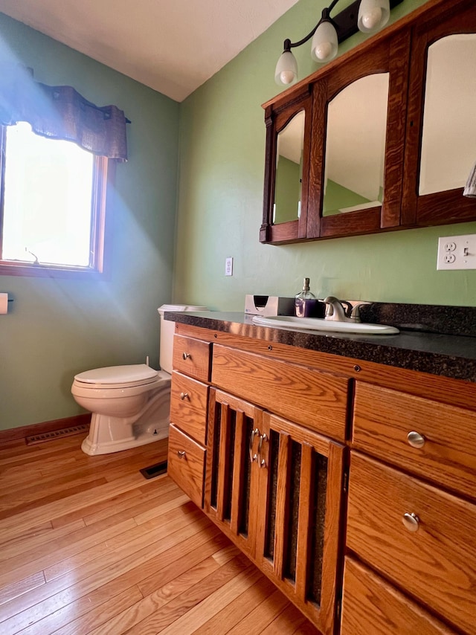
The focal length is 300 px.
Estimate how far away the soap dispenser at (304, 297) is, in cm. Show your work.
Endpoints: (306, 277), (306, 317)
True size ≈ 17.1 cm
Size in the image = 317 - 277 = 40 px
Distance = focal length * true size / size in the image = 300 * 17.1 / 40 = 128.2 cm
